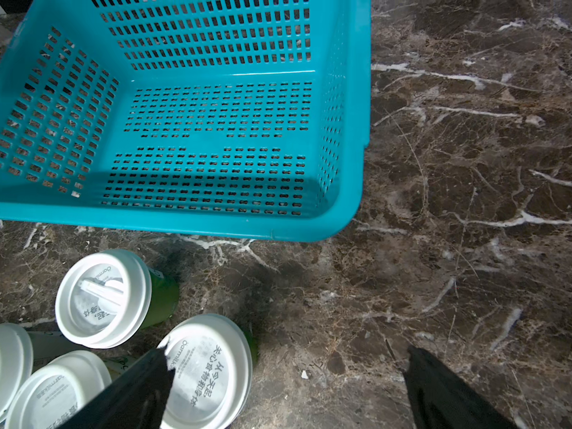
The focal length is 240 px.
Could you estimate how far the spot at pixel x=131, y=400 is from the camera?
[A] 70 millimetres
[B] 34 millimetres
[A]
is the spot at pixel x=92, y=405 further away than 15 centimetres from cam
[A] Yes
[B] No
[B]
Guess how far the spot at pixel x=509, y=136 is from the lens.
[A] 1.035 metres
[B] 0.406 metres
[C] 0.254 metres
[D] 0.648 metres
[C]
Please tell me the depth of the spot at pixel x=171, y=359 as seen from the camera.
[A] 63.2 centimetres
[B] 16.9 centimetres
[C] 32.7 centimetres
[B]
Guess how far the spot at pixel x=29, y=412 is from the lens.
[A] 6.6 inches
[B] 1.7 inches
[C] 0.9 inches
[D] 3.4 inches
[A]
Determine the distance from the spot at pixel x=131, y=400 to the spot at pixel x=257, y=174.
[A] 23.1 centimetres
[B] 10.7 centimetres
[A]
